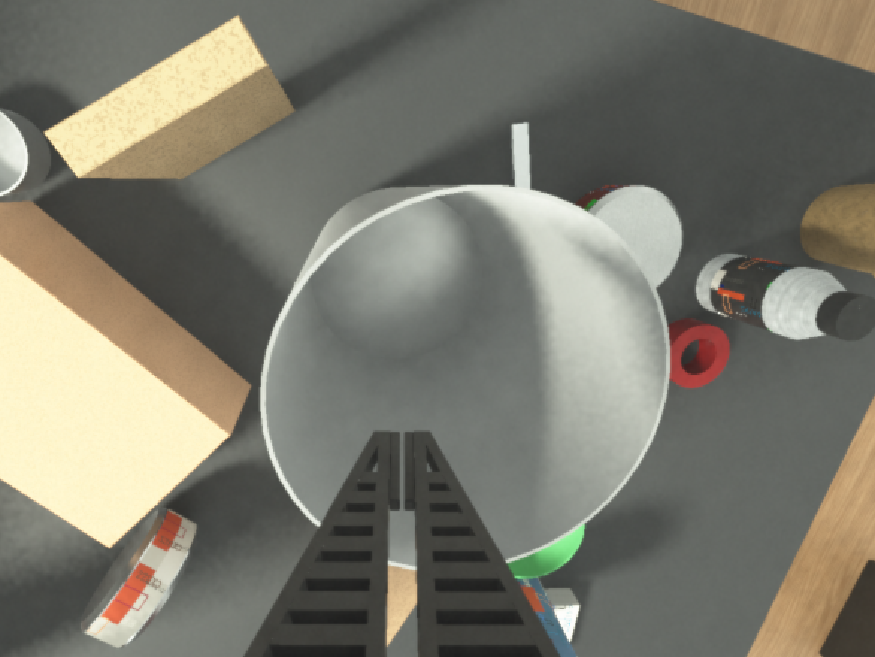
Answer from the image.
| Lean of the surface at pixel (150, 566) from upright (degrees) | 38 |
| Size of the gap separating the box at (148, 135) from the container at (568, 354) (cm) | 6.7 |
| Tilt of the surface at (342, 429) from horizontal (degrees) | 89 |
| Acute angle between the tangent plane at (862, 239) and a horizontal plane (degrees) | 88 |
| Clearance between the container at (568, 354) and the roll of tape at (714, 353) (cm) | 16.4 |
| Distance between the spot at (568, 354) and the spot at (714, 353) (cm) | 24.1 |
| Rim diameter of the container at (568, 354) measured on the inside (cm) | 13.6 |
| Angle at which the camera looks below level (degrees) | 68 |
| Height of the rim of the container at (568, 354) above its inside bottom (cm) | 20.0 |
